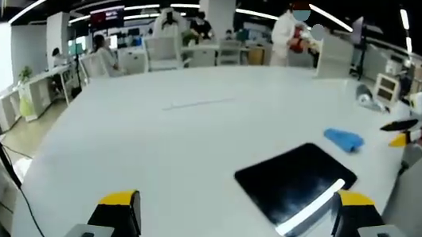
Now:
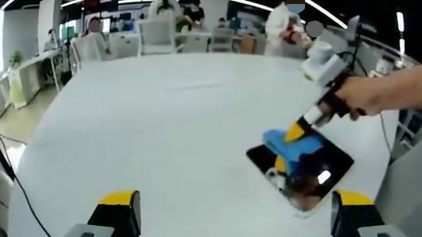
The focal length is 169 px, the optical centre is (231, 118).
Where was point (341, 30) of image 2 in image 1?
[347, 34]
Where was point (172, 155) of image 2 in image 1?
[161, 175]
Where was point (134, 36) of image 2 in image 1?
[141, 52]
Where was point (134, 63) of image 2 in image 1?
[141, 78]
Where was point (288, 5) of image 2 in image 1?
[294, 13]
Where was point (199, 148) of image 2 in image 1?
[188, 168]
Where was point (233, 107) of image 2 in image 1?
[230, 124]
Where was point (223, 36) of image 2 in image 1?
[230, 49]
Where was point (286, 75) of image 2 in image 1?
[290, 85]
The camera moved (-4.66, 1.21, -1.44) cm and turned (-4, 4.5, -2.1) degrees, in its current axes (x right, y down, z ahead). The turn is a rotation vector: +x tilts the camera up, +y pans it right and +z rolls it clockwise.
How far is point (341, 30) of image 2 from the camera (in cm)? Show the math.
Same point in image 1: (347, 34)
Lens distortion: too large to triangulate
Estimated depth ≈ 455.1 cm
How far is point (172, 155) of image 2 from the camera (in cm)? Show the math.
Same point in image 1: (161, 175)
Lens distortion: too large to triangulate
Estimated depth ≈ 28.4 cm
